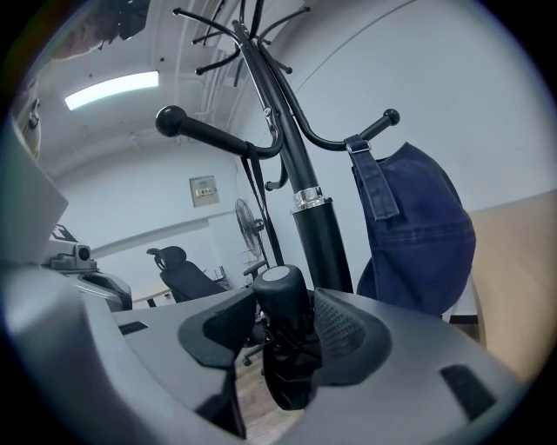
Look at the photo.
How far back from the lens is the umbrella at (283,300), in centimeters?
Around 9 centimeters.
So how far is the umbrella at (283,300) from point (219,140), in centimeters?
13 centimeters
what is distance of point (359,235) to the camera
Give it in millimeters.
Roughly 912 millimeters from the viewpoint.
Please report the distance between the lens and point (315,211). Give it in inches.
Depth: 6 inches.
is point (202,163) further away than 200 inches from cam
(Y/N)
N.
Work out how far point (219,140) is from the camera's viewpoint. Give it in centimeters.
Somewhere near 9 centimeters.
